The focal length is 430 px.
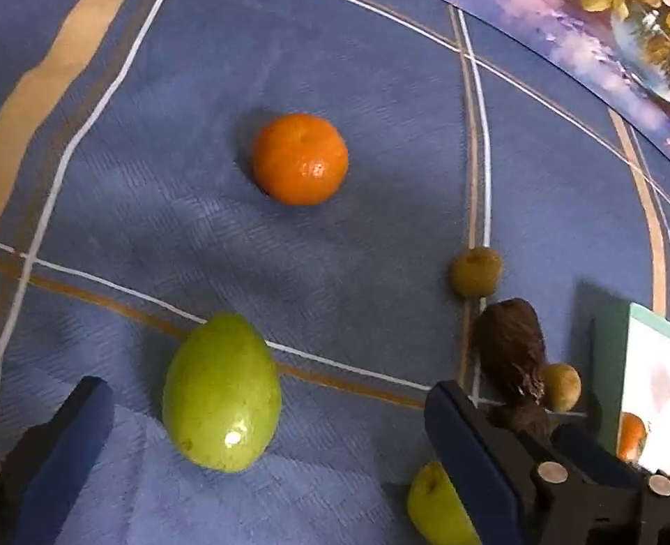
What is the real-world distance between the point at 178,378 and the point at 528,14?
368 mm

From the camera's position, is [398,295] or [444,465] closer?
[444,465]

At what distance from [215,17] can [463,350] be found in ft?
0.704

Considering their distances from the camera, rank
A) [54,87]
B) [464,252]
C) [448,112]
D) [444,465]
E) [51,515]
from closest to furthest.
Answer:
[51,515]
[444,465]
[54,87]
[464,252]
[448,112]

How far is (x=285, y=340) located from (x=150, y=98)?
123 millimetres

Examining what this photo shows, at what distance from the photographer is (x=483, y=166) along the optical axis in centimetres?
23.2

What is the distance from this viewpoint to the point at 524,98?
276 mm

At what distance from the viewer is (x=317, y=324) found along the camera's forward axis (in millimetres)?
169

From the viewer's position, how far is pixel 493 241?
0.218 meters

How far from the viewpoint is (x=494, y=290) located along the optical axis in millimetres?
195

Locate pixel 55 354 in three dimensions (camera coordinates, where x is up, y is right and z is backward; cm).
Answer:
(-3.1, -9.8, -12.7)

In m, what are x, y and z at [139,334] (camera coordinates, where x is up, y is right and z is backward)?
(-0.023, -0.070, -0.142)

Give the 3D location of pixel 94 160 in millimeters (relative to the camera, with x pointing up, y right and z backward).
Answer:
(47, -98, -152)

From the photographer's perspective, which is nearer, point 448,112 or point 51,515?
point 51,515

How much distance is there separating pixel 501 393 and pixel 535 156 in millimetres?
157

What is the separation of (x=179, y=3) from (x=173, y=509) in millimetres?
247

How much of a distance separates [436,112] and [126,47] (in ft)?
0.567

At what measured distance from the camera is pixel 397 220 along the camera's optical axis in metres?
0.198

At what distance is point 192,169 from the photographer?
16.7 cm

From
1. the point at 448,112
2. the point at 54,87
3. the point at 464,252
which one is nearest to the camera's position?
the point at 54,87

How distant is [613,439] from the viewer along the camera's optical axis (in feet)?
0.606

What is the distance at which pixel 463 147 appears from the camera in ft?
0.755
